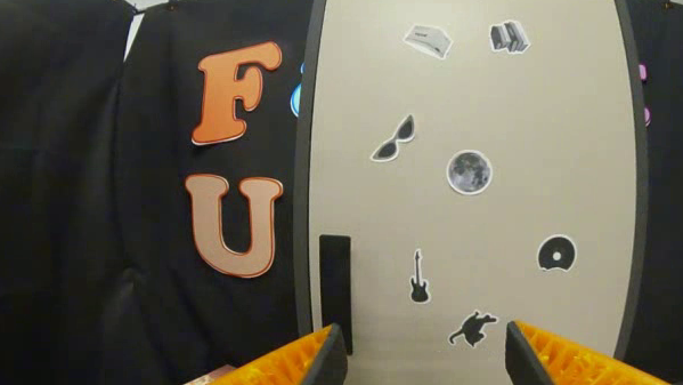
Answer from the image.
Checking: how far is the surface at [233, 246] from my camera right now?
Roughly 107.6 centimetres.
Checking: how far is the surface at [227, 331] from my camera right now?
Roughly 105.4 centimetres.
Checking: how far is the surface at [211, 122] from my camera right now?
Roughly 110.9 centimetres.
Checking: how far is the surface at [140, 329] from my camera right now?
Roughly 108.4 centimetres.
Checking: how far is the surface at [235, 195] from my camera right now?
Roughly 107.3 centimetres.
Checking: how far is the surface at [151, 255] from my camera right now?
Roughly 112.7 centimetres.
